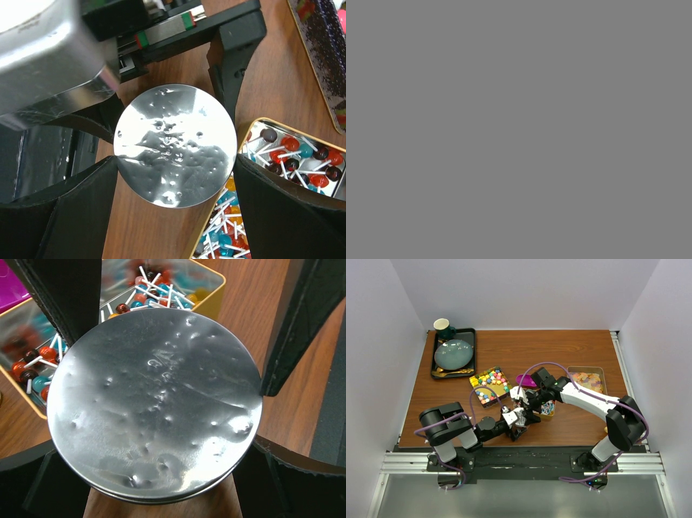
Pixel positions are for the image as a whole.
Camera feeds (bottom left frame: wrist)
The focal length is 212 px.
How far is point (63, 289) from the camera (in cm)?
8.2
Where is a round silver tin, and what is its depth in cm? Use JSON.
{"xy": [156, 405], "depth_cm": 7.9}
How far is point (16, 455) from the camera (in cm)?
8.3
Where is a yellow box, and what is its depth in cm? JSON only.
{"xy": [215, 301], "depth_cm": 19.6}
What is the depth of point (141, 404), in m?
0.079
